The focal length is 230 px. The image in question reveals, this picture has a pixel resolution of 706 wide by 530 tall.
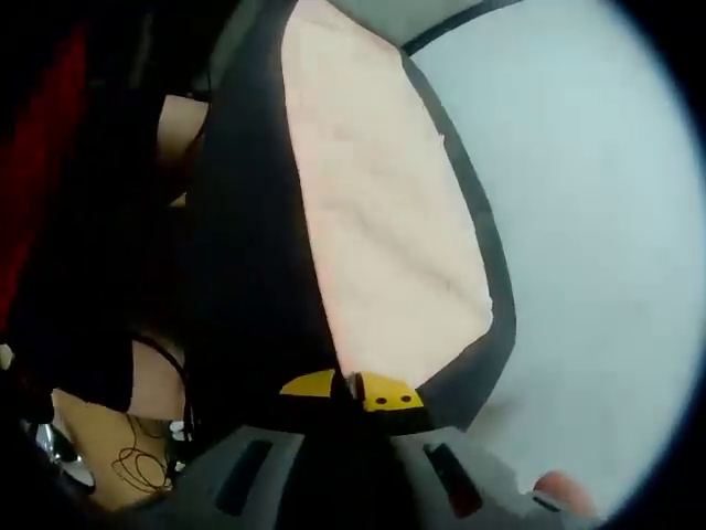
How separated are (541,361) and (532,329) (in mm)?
103

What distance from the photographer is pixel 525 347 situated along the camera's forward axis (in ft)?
1.635

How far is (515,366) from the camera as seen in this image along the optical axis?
512 millimetres

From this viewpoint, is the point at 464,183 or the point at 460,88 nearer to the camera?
the point at 464,183

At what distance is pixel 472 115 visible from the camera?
23.88 inches

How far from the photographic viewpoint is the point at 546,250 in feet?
1.547

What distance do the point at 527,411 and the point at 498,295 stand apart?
1.458 feet

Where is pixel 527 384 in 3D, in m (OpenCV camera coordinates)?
(0.513, 0.352, 0.469)

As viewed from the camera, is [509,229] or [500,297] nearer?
[500,297]

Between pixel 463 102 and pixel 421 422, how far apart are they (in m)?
0.929

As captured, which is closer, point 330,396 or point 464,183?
point 330,396

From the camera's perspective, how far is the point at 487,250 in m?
0.414

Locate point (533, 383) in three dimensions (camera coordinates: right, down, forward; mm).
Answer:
(524, 346, 456)

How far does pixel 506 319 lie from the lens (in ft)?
1.431

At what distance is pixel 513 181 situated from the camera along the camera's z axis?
1.760 feet

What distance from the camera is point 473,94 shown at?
58.5 cm

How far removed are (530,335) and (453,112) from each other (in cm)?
78.2

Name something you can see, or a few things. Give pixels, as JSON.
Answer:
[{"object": "pale table", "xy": [586, 210]}, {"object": "towel", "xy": [381, 236]}]
